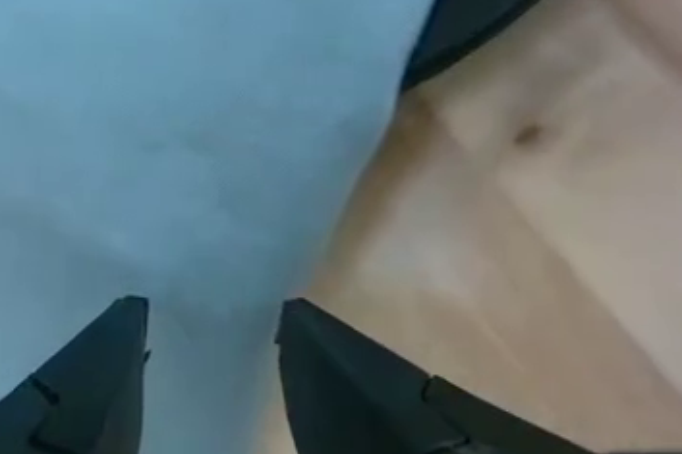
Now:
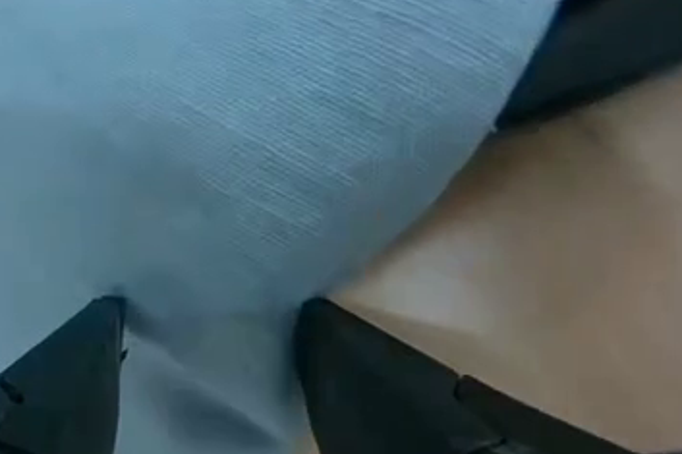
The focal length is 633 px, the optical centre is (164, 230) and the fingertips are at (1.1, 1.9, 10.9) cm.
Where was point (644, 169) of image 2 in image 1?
[458, 133]
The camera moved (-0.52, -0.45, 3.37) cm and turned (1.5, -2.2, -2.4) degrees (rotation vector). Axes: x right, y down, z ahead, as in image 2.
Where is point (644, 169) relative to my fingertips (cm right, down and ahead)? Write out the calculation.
Match in image 1: (458, 133)
Lens distortion: small
Corrected for the turn = (458, 133) rotated by (-1.5, 2.2, 2.4) degrees = (491, 161)
Parallax in x = 491 - 644 = -153 px
Pixels from centre = 491 - 164 = 327 px
Depth = (focal length * move right - pixels from centre * move ahead) / parallax = (633 * (-0.52) - 327 * 3.37) / (-153) = (-329.16 - 1101.99) / (-153) = -1431.15 / (-153) = 9.4 cm
Right of the camera = (x - centre x) * depth / focal length = (644 - 164) * 9.4 / 633 = 7.1 cm
Down from the camera = (y - centre y) * depth / focal length = (169 - 230) * 9.4 / 633 = -0.9 cm
From the fingertips = (right, down, depth) - fingertips = (7.1, -0.9, 9.4) - (1.1, 1.9, 10.9) = (6.0, -2.8, -1.5) cm
Would the fingertips close on that exact spot? no
